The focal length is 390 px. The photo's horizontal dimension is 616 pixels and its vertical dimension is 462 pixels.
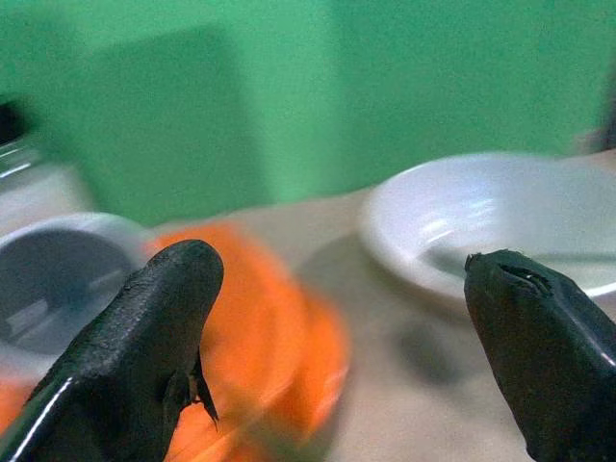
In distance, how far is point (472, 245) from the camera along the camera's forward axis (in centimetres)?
28.9

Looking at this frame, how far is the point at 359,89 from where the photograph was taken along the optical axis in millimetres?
348

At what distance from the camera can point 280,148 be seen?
1.231 ft

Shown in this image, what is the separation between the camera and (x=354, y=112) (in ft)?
1.174

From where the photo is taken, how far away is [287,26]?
321 millimetres

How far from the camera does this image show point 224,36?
1.063 ft

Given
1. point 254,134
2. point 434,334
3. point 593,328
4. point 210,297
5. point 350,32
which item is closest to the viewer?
point 593,328

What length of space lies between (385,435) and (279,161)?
0.263m

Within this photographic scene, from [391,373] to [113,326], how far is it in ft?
0.611

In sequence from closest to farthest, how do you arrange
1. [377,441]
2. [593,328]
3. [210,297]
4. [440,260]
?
[593,328], [210,297], [377,441], [440,260]

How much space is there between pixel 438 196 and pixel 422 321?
0.354ft

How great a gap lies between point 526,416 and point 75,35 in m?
0.394

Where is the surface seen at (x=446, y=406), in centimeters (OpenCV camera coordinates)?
(6.9, 8.9, 19.9)

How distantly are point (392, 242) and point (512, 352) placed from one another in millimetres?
182

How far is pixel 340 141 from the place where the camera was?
37.2cm

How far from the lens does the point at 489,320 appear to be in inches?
3.39

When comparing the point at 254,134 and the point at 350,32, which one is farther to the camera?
the point at 254,134

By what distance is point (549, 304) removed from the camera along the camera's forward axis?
69 millimetres

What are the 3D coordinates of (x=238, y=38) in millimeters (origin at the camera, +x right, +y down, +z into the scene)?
(-61, -160, 325)

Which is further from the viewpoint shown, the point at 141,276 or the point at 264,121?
the point at 264,121

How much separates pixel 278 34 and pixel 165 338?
313mm

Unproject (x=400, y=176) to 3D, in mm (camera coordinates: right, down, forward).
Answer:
(68, -41, 296)
